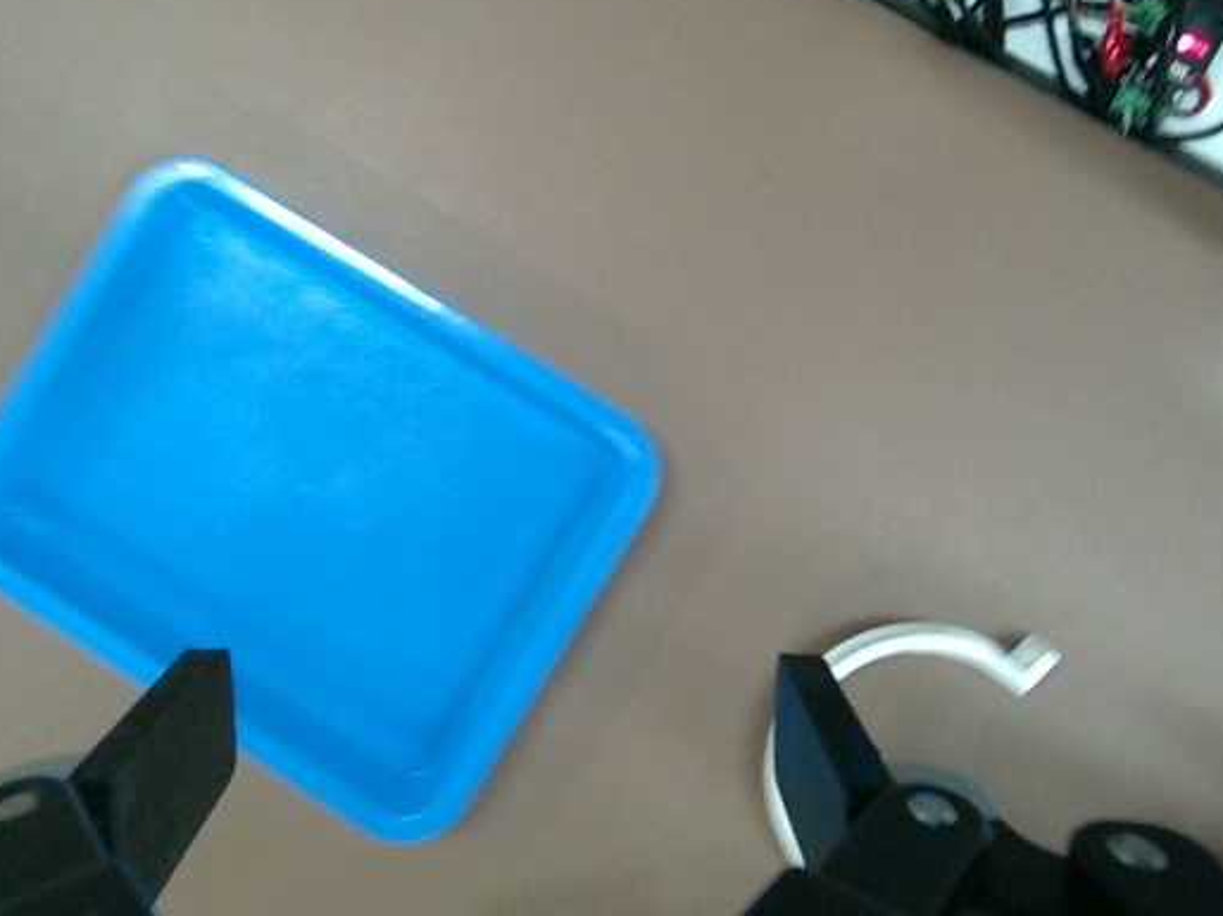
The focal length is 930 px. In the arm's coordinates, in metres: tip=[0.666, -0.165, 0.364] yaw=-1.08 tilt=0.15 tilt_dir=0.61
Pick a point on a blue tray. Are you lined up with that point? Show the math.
Blue tray: at (255, 450)
Where the gripper would land: (557, 503)
Error right in the image: about -0.173 m
Error up in the image: about 0.032 m
Image right, in the arm's axes = (cos(yaw), sin(yaw)) = (cos(-1.08), sin(-1.08)) = (0.471, -0.882)
Image up, in the arm's axes = (-sin(yaw), cos(yaw)) = (0.882, 0.471)
Move = error right * image right + error up * image up = -0.173 * (0.471, -0.882) + 0.032 * (0.882, 0.471) = (-0.053, 0.168) m
Goal = tip + move = (0.666, -0.165) + (-0.053, 0.168) = (0.613, 0.003) m
Length of the move = sqrt((-0.053)^2 + 0.168^2) = 0.176 m
Lined up (within 0.02 m)? 0.176 >= 0.02, so no
